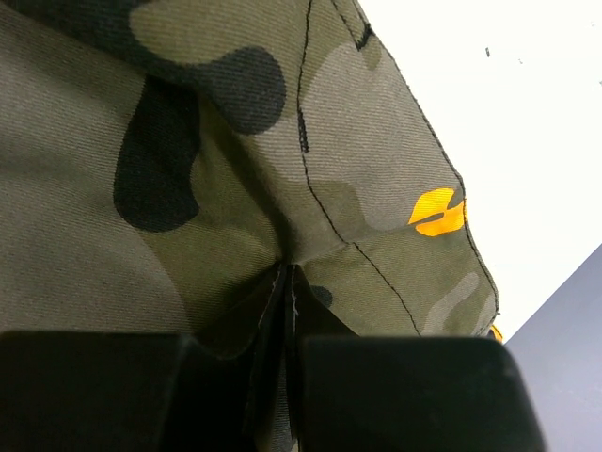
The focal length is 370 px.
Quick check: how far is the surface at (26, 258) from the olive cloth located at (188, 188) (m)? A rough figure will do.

0.05 m.

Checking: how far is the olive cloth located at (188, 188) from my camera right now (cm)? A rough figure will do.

11 cm.

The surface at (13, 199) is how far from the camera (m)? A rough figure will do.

0.09 m.

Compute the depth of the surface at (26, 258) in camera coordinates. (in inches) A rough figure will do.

4 in.

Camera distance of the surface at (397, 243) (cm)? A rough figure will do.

15 cm.

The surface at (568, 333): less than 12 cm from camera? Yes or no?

No.

